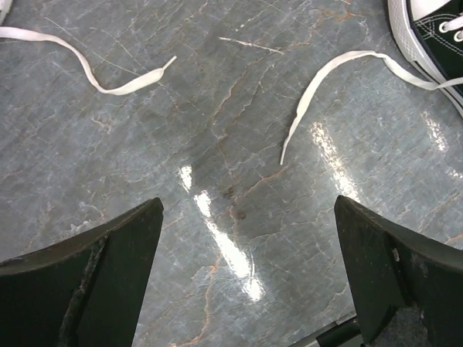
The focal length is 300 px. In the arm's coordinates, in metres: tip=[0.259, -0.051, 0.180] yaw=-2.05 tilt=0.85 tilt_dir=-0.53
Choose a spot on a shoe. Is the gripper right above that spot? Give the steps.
Shoe: at (456, 42)
Where the gripper would land: (240, 179)
Error right in the image ≈ 0.206 m
Error up in the image ≈ 0.132 m
Image right, in the arm's axes = (cos(yaw), sin(yaw)) = (cos(-2.05), sin(-2.05)) = (-0.461, -0.887)
Image up, in the arm's axes = (-sin(yaw), cos(yaw)) = (0.887, -0.461)
Move = error right * image right + error up * image up = 0.206 * (-0.461, -0.887) + 0.132 * (0.887, -0.461) = (0.022, -0.244) m
Goal = tip + move = (0.259, -0.051) + (0.022, -0.244) = (0.281, -0.295) m
Length of the move = sqrt(0.022^2 + (-0.244)^2) = 0.245 m
Lined up (within 0.02 m)? 0.245 >= 0.02, so no
